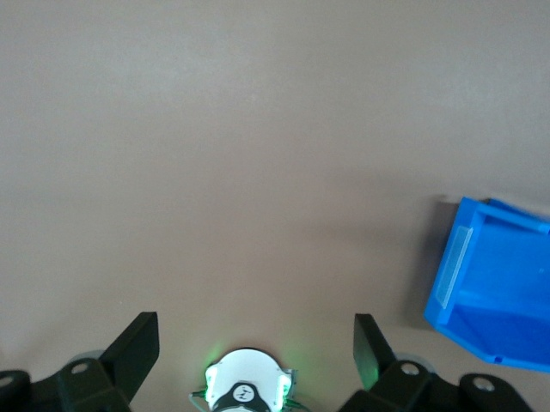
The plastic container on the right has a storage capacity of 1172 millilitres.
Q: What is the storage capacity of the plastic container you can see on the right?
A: Its storage capacity is 1172 millilitres.
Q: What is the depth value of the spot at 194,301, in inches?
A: 26.6
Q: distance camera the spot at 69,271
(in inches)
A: 26.8
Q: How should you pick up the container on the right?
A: Grip it firmly by one of its rim walls and lift it steadily.
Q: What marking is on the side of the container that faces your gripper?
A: A pale, clear rectangular strip
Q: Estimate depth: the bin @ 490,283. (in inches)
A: 23.8
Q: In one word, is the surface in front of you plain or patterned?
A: Plain
